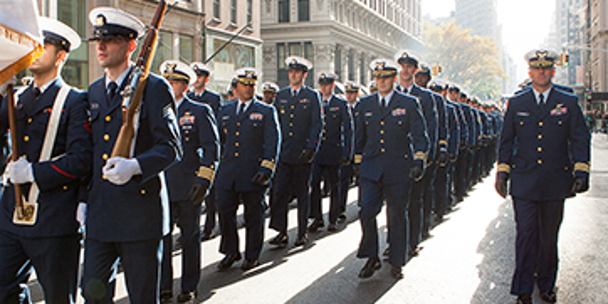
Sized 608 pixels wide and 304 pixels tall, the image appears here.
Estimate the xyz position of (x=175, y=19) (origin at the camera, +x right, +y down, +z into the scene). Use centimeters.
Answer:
(-602, -620, 3434)

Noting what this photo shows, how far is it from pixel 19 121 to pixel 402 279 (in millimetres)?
4471

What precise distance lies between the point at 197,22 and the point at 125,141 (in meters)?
33.3

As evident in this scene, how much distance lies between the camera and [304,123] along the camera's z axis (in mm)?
10395

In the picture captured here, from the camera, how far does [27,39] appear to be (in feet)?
13.2

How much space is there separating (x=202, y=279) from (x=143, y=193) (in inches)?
139

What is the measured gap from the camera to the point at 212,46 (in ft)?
124

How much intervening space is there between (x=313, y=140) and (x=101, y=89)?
597 cm

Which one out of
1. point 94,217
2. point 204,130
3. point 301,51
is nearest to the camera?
point 94,217

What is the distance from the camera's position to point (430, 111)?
353 inches

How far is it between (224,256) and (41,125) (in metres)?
4.65

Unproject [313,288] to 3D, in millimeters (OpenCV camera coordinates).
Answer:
(84, 1286, 6966)

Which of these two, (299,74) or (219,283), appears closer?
(219,283)

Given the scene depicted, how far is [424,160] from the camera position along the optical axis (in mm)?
7745

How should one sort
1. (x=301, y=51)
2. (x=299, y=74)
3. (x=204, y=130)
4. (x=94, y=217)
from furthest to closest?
1. (x=301, y=51)
2. (x=299, y=74)
3. (x=204, y=130)
4. (x=94, y=217)

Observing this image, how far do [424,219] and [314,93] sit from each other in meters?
2.33

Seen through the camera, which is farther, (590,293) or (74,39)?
(590,293)

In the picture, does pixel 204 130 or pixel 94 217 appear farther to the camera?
pixel 204 130

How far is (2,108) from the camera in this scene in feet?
13.5

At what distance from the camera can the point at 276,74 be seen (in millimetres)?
62364

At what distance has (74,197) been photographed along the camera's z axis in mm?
4068

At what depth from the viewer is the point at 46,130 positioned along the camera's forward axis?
13.2 ft

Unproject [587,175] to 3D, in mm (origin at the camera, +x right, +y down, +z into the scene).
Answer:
(2379, 202, 6442)
